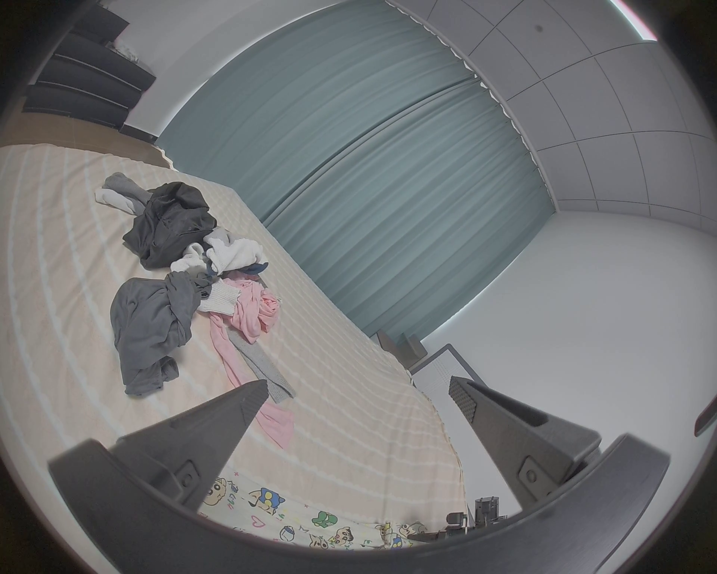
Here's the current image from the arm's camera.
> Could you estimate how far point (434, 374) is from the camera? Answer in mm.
It's about 1372 millimetres away.
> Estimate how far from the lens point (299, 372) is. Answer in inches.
Roughly 21.0 inches from the viewpoint.
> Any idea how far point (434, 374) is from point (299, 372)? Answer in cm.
I get 121.9 centimetres.
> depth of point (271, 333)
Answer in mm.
Estimated at 555 millimetres.
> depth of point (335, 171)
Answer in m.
1.338 metres, roughly.
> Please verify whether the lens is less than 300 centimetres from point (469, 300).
Yes.
